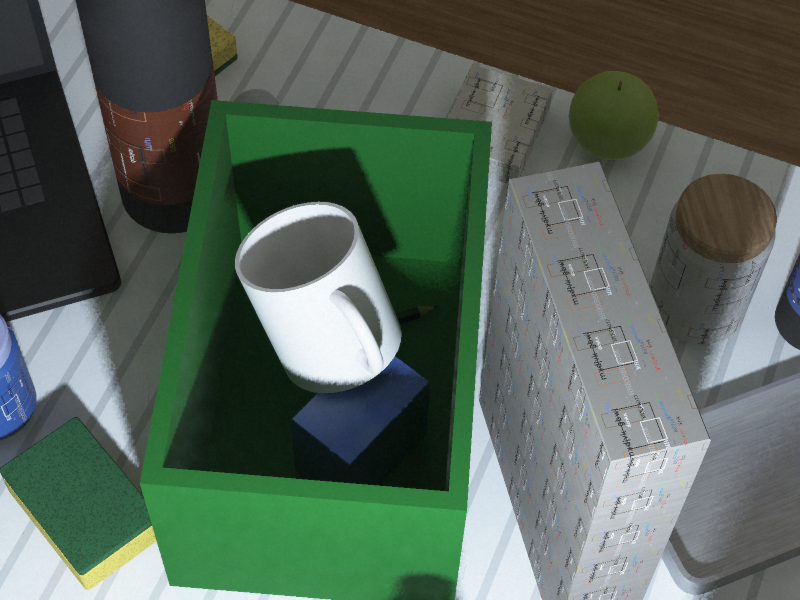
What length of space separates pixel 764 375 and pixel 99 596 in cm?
52.3

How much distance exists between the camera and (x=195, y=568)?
1052 millimetres

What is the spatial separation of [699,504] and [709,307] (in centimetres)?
14.5

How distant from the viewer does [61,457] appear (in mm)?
1096

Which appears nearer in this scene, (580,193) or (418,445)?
(580,193)

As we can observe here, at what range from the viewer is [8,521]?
1.107m

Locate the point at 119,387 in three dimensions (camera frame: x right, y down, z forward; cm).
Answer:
(-21.2, 6.6, 116.6)

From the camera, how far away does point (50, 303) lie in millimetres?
1192

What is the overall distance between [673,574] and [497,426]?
162 millimetres

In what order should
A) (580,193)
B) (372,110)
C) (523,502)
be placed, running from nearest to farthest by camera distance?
(580,193), (523,502), (372,110)

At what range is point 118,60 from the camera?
1.064 meters

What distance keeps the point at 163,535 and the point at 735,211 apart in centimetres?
46.2

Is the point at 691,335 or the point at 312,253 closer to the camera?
the point at 312,253

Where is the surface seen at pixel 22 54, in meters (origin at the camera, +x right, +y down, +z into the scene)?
(-0.316, -0.206, 1.291)

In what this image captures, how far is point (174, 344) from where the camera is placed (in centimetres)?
99.1

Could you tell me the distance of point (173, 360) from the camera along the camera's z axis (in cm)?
98.5

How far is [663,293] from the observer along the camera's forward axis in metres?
1.165
